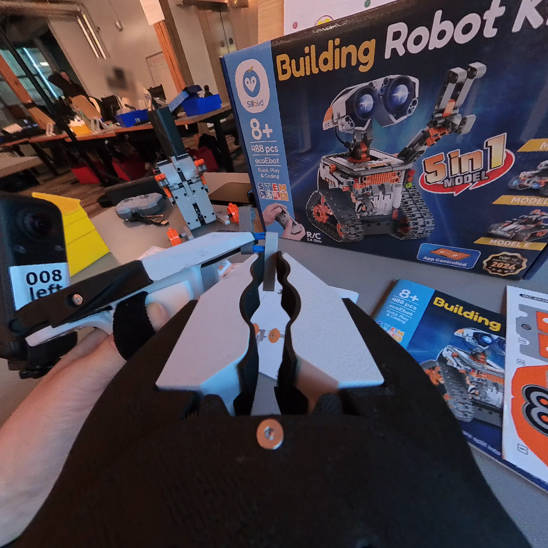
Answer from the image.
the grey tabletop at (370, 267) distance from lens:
288mm.
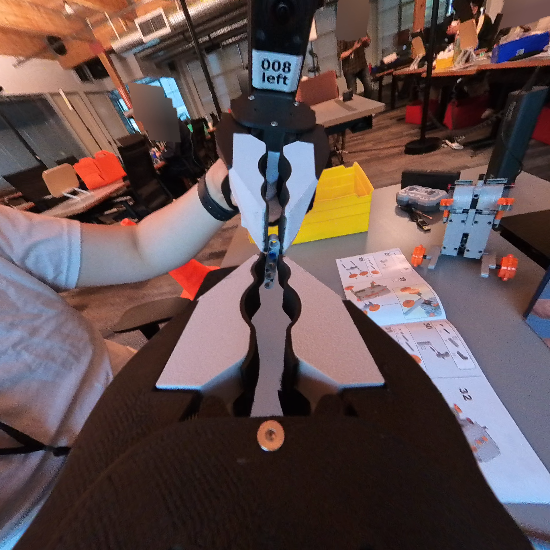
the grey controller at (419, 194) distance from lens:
539mm.
